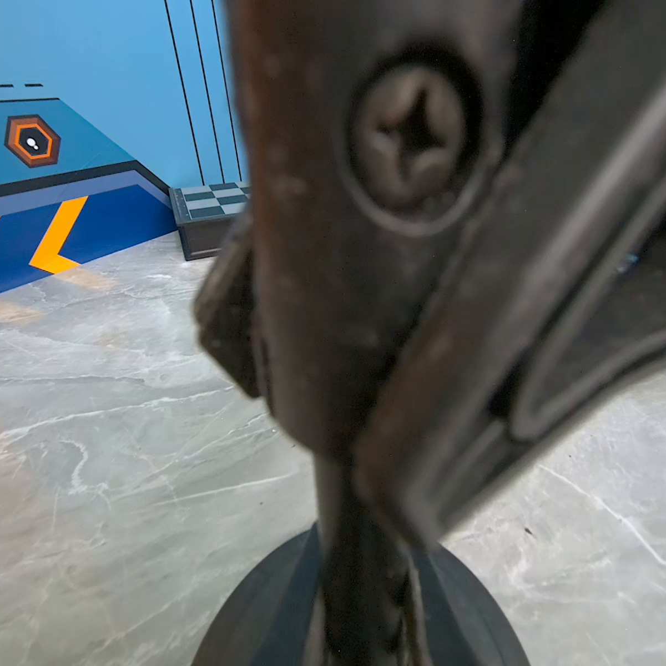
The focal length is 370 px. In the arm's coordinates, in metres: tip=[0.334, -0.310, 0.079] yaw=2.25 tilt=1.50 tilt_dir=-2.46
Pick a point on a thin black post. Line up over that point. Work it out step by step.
Thin black post: pixel (351, 519)
Where the gripper would land: (364, 660)
Gap right in the image ≈ -0.003 m
Gap up in the image ≈ -0.020 m, after correcting for the viewing angle (in raw pixels, the point is above the landing spot)
Image right, in the arm's axes = (cos(yaw), sin(yaw)) = (cos(2.25), sin(2.25)) = (-0.628, 0.778)
Image up, in the arm's axes = (-sin(yaw), cos(yaw)) = (-0.778, -0.628)
Move = gap right × image right + gap up × image up = -0.003 × (-0.628, 0.778) + (-0.020) × (-0.778, -0.628) = (0.017, 0.010) m
Target = tip + move = (0.334, -0.310) + (0.017, 0.010) = (0.351, -0.300) m
Distance to move = √(0.017² + 0.010²) = 0.01972 m
Lined up already (within 0.02 m)? 0.01972 < 0.02, so yes
